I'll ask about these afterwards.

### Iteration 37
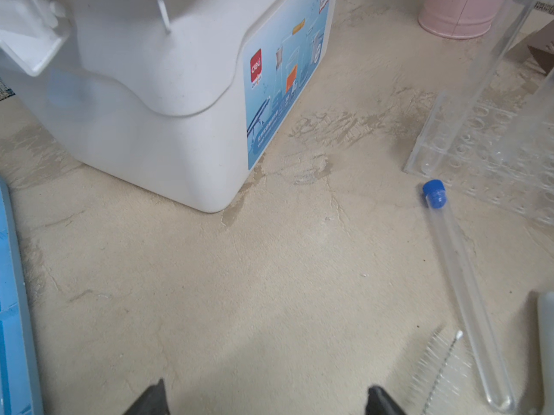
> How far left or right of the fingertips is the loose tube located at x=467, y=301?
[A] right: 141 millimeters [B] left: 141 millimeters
[A] right: 141 millimeters

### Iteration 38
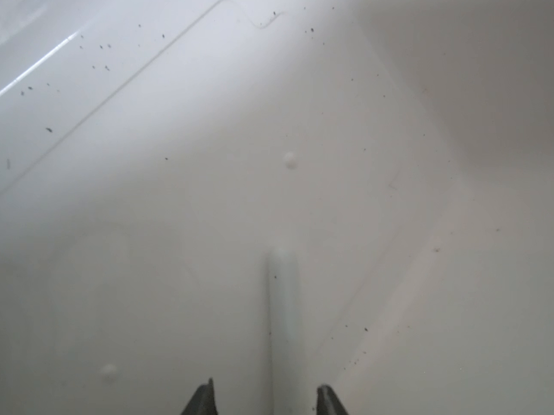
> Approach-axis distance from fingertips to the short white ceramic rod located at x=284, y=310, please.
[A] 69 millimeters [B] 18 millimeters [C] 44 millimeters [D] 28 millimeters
[C] 44 millimeters

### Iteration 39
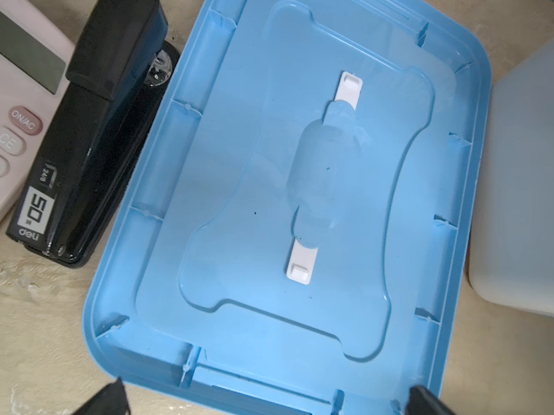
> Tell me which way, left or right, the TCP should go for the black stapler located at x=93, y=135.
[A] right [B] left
[B] left
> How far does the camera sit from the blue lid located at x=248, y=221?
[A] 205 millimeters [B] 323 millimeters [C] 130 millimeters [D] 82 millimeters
[A] 205 millimeters
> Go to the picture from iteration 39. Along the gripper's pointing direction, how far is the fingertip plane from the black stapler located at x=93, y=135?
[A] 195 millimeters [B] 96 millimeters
[B] 96 millimeters
